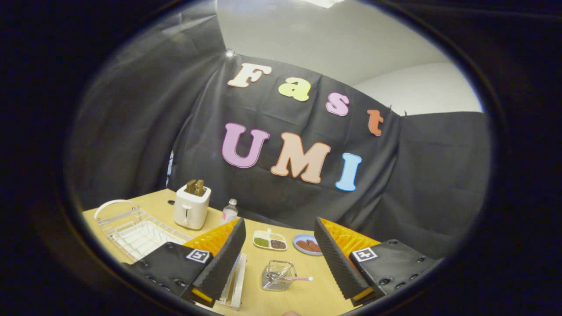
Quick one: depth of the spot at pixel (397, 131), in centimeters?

107.9 centimeters.

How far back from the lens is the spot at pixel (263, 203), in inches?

37.1 inches.

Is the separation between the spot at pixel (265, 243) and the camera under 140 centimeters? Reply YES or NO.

YES.

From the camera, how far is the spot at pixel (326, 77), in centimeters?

104.4 centimeters.

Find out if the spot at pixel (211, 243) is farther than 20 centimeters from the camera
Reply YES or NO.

NO.

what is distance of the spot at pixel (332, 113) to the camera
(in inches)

40.0 inches.

